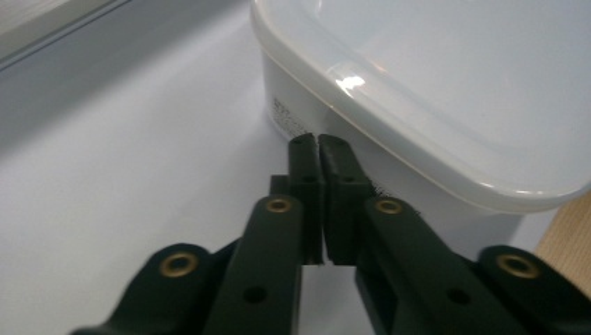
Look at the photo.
Work out how far the surface at x=95, y=85 is from the surface at x=552, y=226. [cm] Roughly is fine.
Answer: about 23 cm
Depth estimate for the surface at x=193, y=246, please. [cm] Roughly is fine.
Answer: about 7 cm
Of the two, the surface at x=314, y=73 and the surface at x=53, y=53, which is closest to the camera?
Answer: the surface at x=314, y=73
